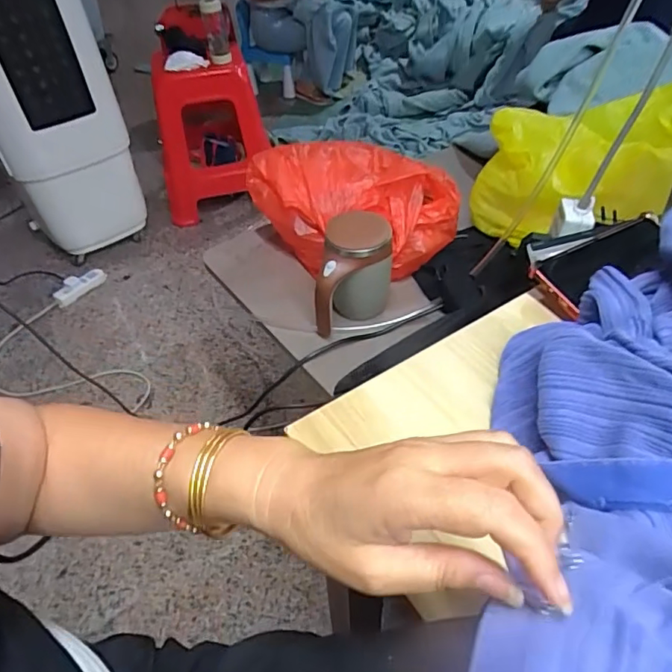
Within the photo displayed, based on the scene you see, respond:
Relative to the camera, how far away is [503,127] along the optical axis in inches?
29.73

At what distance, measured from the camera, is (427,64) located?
259.4 centimetres

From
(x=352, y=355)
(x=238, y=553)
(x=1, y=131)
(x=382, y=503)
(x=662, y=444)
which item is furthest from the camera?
(x=1, y=131)

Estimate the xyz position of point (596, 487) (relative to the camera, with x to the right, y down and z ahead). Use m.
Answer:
(0.159, 0.093, 0.318)

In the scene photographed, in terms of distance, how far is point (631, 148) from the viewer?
2.125 ft

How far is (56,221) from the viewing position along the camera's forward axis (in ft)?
5.51

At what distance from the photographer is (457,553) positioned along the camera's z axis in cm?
22.5

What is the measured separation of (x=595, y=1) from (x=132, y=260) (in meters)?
2.03

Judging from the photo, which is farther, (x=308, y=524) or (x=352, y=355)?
(x=352, y=355)

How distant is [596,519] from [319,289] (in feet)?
1.50

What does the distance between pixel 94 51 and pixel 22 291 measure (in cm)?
76.3

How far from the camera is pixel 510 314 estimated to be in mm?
504

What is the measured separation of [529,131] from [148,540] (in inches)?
40.57

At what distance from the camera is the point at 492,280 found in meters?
0.73

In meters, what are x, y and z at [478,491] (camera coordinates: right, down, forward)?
(0.057, 0.062, 0.208)

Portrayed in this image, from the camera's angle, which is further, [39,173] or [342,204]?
[39,173]

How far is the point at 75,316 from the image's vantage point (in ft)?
5.11

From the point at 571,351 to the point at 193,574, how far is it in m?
0.94

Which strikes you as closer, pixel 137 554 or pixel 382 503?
pixel 382 503

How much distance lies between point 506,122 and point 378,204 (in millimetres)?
216

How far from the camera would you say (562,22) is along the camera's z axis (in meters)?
2.08

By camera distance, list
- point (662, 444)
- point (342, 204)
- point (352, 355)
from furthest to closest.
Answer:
1. point (342, 204)
2. point (352, 355)
3. point (662, 444)

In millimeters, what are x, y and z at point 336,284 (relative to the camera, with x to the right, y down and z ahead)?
(0, -68, 677)
